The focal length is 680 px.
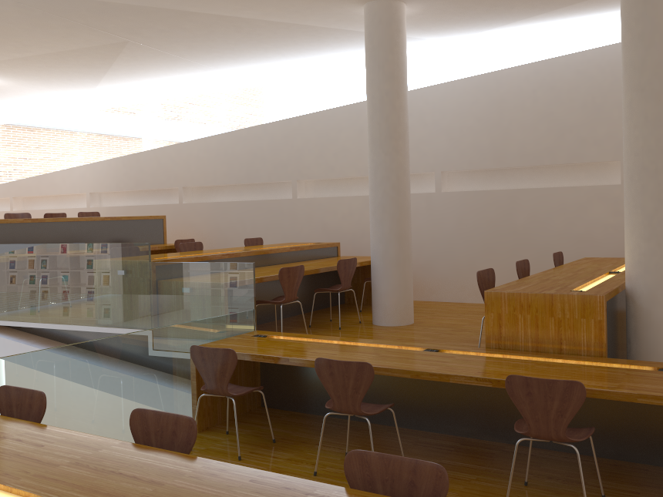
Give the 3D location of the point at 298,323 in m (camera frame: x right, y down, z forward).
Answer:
(-0.35, 0.79, 7.27)

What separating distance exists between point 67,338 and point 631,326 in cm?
518

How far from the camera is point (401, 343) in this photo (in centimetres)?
478

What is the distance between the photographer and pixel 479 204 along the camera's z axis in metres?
8.27

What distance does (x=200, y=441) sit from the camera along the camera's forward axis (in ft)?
15.4

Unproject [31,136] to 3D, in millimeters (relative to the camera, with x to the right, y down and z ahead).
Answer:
(-5657, -2109, 12969)

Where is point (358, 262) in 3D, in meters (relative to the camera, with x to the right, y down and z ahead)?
(0.31, 0.15, 7.60)

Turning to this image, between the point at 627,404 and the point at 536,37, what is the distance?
520 centimetres

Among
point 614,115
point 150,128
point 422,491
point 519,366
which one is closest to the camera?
point 422,491

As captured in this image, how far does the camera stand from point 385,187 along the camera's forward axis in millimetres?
6818

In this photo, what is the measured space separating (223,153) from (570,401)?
792 centimetres

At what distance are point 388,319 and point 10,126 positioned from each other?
32.1ft

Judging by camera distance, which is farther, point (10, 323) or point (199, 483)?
point (10, 323)

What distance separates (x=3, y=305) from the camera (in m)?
6.91

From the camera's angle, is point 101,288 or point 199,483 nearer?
point 199,483

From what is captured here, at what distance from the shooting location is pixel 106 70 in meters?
9.93

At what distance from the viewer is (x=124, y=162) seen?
11504mm

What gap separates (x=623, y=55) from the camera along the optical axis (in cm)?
446

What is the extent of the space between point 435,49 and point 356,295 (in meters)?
3.27

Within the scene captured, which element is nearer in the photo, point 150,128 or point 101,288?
point 101,288

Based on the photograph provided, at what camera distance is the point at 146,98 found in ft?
37.1

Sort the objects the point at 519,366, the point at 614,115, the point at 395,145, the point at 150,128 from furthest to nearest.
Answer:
the point at 150,128 > the point at 614,115 > the point at 395,145 > the point at 519,366

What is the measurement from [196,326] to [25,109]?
9.50 meters
